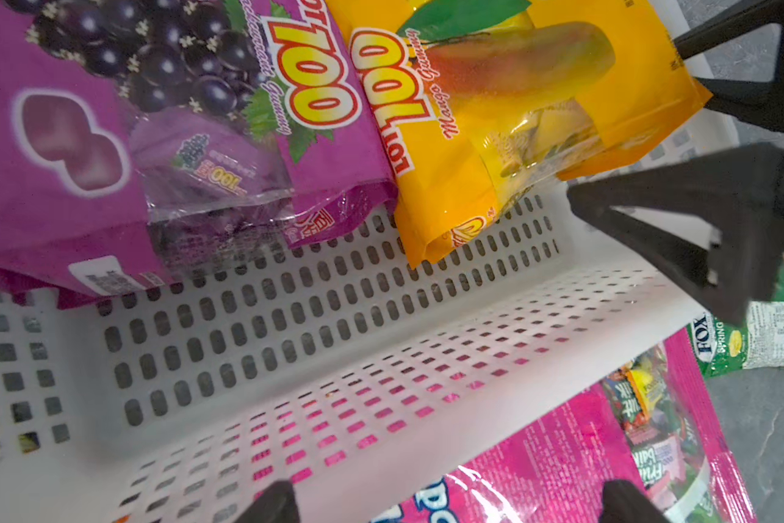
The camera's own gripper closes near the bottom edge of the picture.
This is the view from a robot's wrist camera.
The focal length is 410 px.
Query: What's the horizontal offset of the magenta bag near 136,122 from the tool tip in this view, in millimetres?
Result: Left by 112 millimetres
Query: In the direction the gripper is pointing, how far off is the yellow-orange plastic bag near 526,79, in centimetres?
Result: 15.2 centimetres
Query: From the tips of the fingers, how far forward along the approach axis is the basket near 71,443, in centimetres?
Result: 5.0 centimetres
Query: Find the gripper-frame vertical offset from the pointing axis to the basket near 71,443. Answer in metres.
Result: Down by 0.039 metres
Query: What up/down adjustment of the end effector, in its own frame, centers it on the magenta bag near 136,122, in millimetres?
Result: Up by 65 millimetres
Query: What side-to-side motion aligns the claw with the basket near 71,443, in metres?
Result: Left by 0.143 metres
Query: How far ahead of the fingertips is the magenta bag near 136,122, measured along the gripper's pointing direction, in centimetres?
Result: 9.5 centimetres
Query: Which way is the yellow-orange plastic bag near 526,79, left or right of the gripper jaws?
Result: Right
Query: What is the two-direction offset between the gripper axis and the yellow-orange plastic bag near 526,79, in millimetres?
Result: Right by 40 millimetres / up by 75 millimetres
